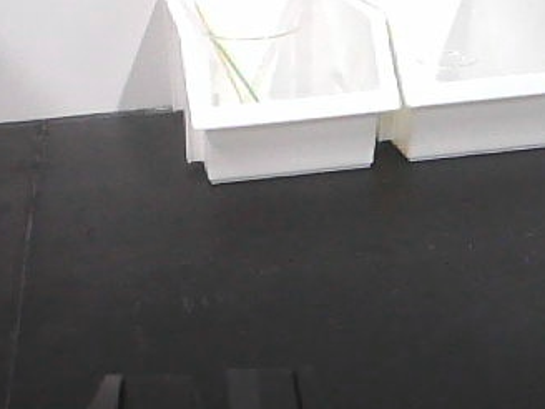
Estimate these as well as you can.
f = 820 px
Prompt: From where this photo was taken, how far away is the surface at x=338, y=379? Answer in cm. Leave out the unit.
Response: 41.5

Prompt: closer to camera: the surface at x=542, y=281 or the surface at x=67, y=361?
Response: surface at x=67, y=361

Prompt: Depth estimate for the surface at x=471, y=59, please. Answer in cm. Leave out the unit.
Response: 82.2

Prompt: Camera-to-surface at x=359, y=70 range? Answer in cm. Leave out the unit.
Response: 66.6

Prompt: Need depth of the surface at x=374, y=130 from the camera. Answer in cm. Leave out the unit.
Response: 64.3

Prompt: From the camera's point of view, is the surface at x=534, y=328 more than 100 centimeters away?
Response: No

